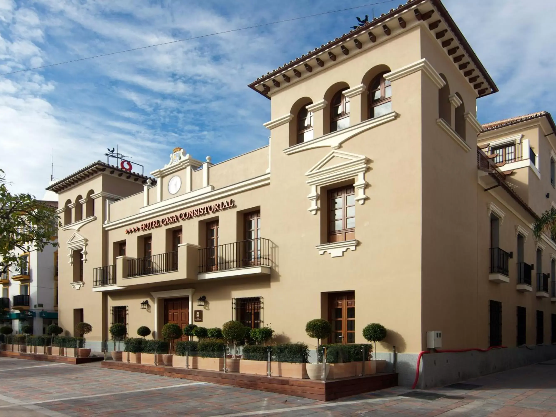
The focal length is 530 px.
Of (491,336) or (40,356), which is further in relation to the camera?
(40,356)

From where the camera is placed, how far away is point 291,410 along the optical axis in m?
10.5

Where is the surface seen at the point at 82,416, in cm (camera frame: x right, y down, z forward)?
(-378, 402, 1019)

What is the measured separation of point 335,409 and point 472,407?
294 cm

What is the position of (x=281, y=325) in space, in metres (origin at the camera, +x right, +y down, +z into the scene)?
(0.12, 3.55, 15.94)

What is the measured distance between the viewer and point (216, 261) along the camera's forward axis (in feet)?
61.6

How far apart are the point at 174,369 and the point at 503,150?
17078 mm

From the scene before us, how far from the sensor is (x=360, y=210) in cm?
1447

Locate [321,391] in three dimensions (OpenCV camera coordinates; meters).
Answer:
(0.94, 3.96, 11.38)

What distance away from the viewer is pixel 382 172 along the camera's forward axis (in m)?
14.1

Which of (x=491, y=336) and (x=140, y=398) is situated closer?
(x=140, y=398)

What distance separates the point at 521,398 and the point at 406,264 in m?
4.01

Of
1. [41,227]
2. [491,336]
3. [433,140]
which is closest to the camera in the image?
[41,227]

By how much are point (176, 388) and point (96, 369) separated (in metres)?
6.40

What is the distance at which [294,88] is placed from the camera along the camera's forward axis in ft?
55.6

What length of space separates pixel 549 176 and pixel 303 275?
1660 centimetres

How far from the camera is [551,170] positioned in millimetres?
26175

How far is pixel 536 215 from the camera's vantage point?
22.5 m

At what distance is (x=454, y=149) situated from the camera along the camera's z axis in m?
15.6

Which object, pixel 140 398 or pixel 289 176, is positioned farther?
pixel 289 176

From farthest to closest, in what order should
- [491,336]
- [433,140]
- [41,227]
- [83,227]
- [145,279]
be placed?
[83,227], [145,279], [491,336], [433,140], [41,227]

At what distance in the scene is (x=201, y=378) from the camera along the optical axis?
14540 mm

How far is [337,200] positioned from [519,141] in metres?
11.7
